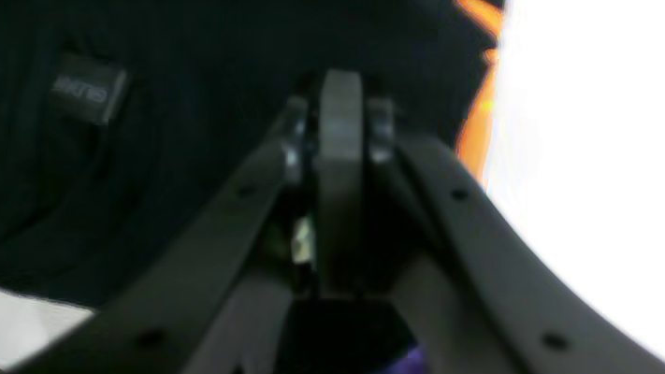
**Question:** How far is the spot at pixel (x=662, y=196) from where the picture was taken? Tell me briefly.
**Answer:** I'd estimate 16.5cm.

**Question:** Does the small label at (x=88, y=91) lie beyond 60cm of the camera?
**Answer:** No.

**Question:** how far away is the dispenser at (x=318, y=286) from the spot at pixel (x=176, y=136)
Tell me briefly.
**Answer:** I can't find the dispenser in this picture.

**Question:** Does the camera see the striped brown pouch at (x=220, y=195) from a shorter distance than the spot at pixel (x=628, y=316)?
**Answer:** I'd need a view that shows the striped brown pouch, and this one doesn't.

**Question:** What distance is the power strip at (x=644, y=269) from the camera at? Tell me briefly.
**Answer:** There isn't a power strip in this view.

